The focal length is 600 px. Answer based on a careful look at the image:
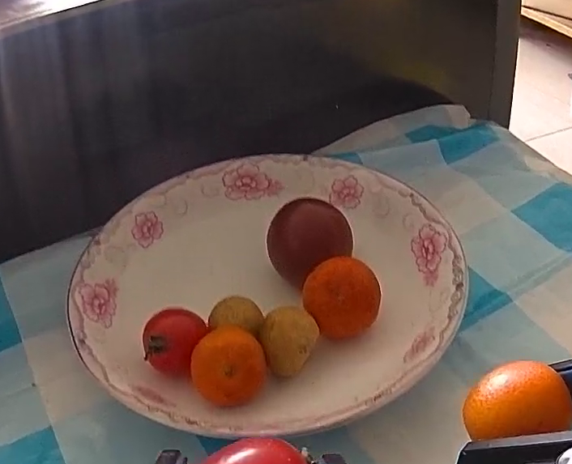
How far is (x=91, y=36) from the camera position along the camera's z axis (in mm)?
276

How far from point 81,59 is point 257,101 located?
0.359 ft

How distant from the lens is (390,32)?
0.37 m

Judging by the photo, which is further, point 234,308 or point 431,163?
point 431,163

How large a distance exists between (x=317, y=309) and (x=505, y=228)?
13.9cm

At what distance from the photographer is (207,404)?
0.23 metres

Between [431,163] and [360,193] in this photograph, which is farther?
[431,163]

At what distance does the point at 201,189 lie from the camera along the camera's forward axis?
1.067ft

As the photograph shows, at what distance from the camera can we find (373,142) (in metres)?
0.39

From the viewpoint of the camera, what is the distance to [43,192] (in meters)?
0.31

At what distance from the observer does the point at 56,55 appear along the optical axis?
0.892 ft

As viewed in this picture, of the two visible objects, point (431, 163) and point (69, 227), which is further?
point (431, 163)

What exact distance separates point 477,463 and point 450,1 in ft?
1.06

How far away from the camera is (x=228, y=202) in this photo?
1.076 ft

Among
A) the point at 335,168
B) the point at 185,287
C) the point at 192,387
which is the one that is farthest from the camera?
the point at 335,168

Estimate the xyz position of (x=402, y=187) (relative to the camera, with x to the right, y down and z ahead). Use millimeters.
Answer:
(59, -23, 302)

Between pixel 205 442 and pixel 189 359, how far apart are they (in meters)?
0.03

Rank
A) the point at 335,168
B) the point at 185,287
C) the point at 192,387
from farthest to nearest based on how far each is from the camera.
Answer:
1. the point at 335,168
2. the point at 185,287
3. the point at 192,387

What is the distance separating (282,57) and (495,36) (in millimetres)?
183

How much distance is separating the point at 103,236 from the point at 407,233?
0.490 ft

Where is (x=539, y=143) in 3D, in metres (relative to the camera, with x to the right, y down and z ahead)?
(0.448, -0.167, 0.997)

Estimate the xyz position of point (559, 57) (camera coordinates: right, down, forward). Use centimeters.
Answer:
(68.3, -45.9, 136.7)

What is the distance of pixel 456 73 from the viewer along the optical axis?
421 millimetres
